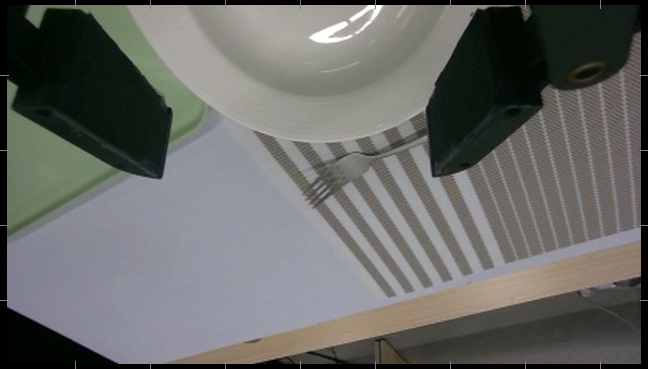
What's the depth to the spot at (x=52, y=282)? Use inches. 17.0
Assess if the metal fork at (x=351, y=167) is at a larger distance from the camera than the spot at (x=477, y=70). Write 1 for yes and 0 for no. 1
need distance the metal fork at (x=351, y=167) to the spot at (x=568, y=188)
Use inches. 7.4
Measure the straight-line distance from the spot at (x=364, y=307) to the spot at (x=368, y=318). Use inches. 2.1
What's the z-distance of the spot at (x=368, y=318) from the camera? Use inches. 17.7
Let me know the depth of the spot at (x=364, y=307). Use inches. 16.1
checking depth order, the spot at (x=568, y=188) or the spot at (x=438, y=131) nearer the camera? spot at (x=438, y=131)
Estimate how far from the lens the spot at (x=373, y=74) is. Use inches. 8.3
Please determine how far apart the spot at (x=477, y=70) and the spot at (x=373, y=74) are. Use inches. 6.0
